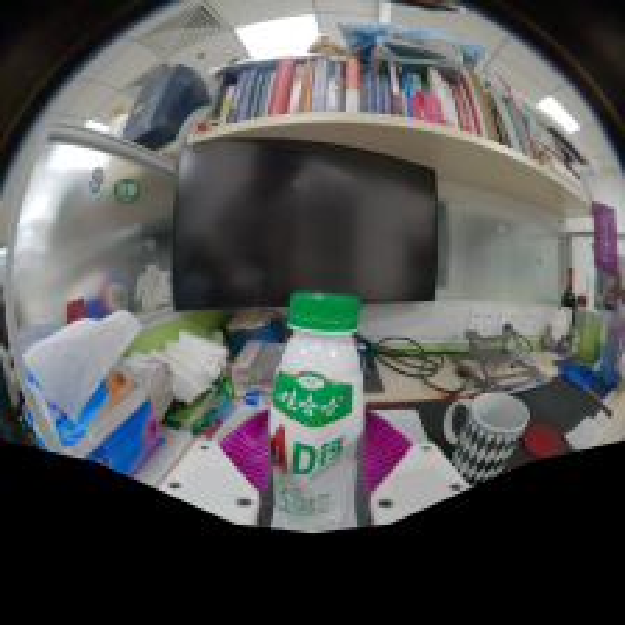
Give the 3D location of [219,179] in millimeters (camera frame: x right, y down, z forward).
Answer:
(-174, -240, 374)

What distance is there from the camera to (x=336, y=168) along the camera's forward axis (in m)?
0.418

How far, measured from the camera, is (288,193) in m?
0.412

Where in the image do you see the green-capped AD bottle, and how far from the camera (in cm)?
(316,419), 9.8 cm

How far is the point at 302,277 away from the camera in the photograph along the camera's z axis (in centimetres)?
45.6

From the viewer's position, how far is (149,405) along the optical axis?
0.725 feet

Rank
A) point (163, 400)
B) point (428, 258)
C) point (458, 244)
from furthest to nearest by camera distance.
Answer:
point (458, 244)
point (428, 258)
point (163, 400)

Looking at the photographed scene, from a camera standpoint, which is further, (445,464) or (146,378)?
(146,378)

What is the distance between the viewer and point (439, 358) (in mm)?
573

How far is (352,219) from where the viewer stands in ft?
1.476

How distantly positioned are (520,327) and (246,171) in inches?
33.40

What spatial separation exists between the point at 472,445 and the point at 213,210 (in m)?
0.517

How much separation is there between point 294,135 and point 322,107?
98 millimetres

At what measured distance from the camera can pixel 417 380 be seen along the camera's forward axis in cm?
47.6

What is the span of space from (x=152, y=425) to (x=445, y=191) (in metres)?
0.786

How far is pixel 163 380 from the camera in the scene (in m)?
0.267

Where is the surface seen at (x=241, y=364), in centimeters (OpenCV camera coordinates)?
(-12.8, 9.3, 40.9)

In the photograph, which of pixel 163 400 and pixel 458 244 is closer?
pixel 163 400
